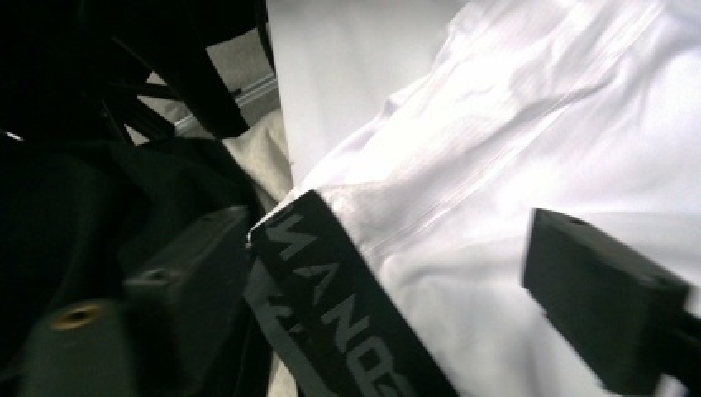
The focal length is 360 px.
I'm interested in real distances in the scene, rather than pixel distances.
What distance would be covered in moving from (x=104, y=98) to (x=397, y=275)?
4.598ft

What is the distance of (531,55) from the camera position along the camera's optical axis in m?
0.155

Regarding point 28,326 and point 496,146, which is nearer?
point 496,146

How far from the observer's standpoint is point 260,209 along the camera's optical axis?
1.083 feet

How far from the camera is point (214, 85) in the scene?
0.476 meters

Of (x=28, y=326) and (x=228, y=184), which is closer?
(x=28, y=326)

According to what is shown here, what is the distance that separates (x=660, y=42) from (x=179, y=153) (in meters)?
0.370

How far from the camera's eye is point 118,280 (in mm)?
243

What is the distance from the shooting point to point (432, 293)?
6.04 inches

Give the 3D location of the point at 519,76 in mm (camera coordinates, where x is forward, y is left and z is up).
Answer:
(157, -75, 53)

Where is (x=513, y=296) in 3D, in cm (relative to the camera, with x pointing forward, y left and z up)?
(14.0, -6.4, -3.9)

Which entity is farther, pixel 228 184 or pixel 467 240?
pixel 228 184

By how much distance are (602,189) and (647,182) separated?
15 millimetres

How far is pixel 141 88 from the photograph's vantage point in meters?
1.263

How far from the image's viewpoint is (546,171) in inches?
6.12

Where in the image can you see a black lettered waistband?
(331, 290)

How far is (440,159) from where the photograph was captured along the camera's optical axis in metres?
0.176

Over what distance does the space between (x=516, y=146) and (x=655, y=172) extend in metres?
0.051
